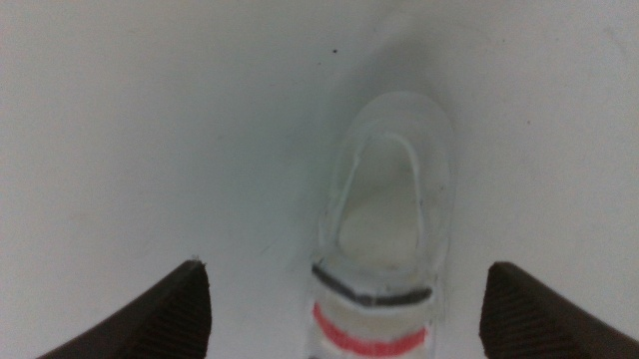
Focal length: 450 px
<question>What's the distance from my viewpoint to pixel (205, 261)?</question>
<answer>19.2 cm</answer>
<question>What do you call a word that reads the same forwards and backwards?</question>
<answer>It is called a palindrome.</answer>
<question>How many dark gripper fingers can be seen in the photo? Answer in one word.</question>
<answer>Two</answer>
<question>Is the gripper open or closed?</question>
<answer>It is open.</answer>
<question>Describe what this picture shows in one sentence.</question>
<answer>A blurry close-up shows a long, rounded, see-through object with black and red bands at its lower end, on a pale surface near the dark fingers of a gripper.</answer>
